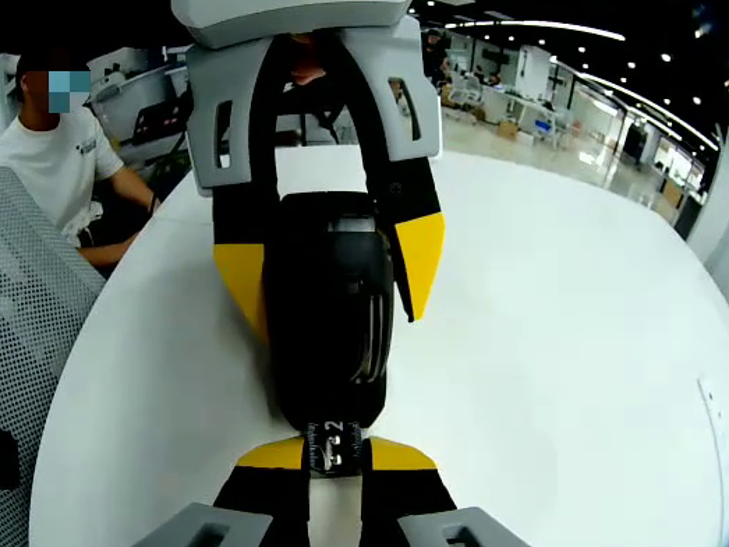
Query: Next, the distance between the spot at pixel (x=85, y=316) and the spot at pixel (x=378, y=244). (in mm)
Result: That's roughly 257 mm.
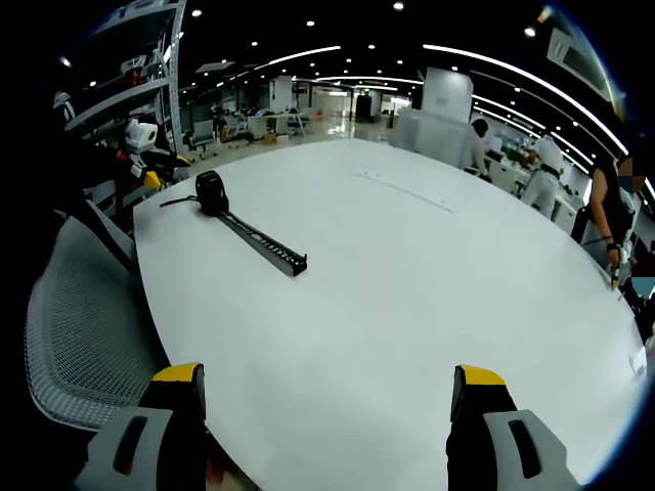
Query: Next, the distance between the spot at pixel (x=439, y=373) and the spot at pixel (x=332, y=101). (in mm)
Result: That's roughly 6480 mm.
